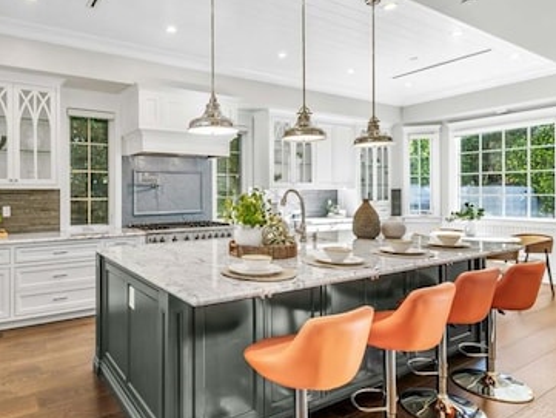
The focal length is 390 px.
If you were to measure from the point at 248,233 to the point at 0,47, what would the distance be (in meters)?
3.04

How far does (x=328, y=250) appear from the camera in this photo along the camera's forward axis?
2511mm

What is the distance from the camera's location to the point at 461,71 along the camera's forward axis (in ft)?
19.3

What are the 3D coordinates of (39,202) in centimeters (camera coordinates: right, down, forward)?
(-267, -7, 395)

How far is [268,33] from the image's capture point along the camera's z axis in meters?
3.97

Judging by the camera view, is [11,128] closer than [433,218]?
Yes

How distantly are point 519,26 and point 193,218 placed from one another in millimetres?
3763

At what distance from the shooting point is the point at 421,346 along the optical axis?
6.77 feet

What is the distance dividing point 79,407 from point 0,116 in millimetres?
2902

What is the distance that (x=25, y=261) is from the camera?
3.37m

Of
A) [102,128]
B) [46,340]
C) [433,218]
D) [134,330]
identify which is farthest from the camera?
[433,218]

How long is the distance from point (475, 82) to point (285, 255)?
533 cm

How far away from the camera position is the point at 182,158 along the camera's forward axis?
502 centimetres

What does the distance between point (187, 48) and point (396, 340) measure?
11.8 feet

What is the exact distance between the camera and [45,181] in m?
3.72

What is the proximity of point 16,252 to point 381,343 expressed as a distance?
3.22m

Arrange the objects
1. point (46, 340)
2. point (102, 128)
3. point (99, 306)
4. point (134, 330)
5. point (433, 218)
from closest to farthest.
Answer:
point (134, 330), point (99, 306), point (46, 340), point (102, 128), point (433, 218)

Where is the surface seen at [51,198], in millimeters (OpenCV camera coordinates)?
(-2575, -122, 4043)

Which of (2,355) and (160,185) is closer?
(2,355)

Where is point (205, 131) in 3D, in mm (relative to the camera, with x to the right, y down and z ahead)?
(-543, -561, 2792)

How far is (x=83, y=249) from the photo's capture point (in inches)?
148

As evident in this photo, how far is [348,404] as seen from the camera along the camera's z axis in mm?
2622

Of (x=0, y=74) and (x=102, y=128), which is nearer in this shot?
(x=0, y=74)
